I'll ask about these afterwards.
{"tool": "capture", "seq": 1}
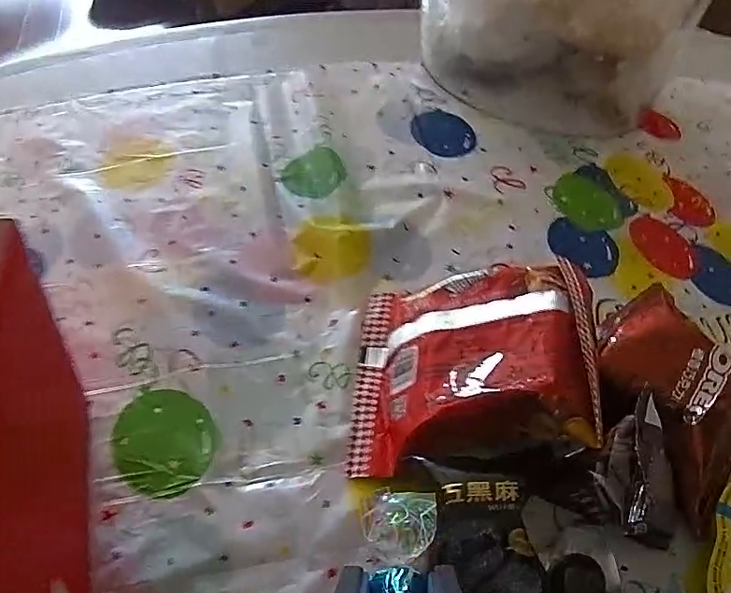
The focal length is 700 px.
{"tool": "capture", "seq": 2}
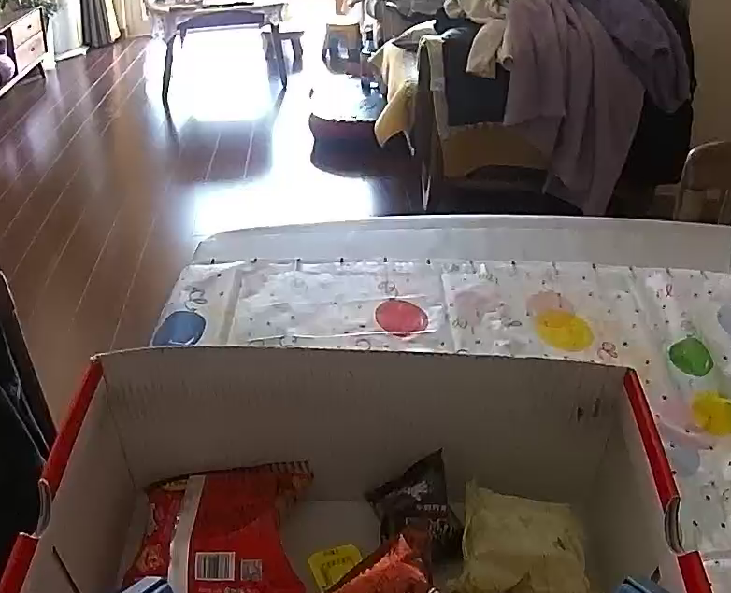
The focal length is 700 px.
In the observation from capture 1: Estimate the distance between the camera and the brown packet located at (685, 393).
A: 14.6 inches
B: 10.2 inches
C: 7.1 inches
B
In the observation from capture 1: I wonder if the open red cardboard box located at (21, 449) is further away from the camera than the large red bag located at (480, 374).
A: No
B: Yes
A
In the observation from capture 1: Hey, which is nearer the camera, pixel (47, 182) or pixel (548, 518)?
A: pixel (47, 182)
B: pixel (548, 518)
B
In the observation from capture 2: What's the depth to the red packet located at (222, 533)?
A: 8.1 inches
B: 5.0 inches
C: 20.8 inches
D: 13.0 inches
D
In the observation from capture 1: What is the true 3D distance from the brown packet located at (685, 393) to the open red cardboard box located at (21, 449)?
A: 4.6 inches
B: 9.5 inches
B
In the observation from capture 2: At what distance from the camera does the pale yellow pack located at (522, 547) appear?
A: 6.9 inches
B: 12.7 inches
B
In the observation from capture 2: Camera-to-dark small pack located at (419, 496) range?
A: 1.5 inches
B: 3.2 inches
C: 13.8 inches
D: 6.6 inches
C
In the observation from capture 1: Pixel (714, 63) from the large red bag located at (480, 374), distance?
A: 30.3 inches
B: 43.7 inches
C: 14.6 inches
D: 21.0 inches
D
